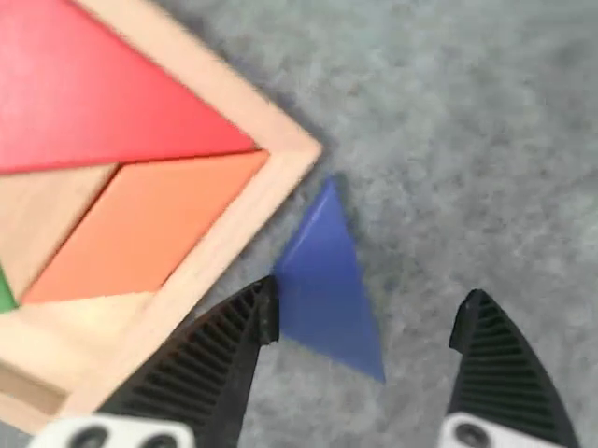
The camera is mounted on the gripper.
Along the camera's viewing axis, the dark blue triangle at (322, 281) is 5 inches out.
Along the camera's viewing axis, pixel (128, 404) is 3 inches out.
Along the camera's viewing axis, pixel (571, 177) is 5 inches out.
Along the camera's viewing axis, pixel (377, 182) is 5 inches out.
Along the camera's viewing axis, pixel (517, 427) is 3 inches out.
